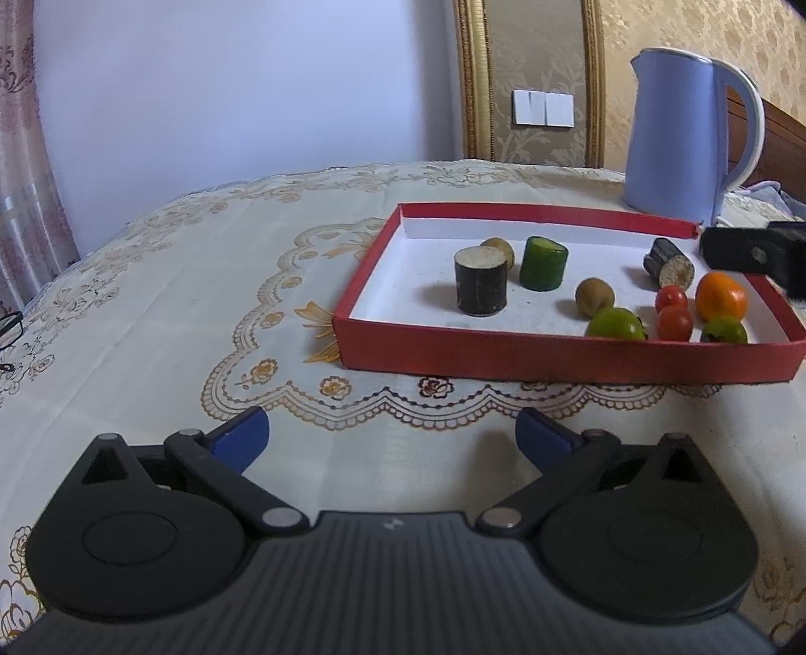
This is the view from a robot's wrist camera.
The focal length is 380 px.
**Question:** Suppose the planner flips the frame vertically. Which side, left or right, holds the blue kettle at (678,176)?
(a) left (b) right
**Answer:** (b) right

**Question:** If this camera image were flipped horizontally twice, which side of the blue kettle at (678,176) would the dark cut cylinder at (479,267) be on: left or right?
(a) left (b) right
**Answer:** (a) left

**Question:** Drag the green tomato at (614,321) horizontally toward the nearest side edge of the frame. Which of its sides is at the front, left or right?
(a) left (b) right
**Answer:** (b) right

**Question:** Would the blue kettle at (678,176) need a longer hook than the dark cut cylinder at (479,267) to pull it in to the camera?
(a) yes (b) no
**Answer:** (a) yes

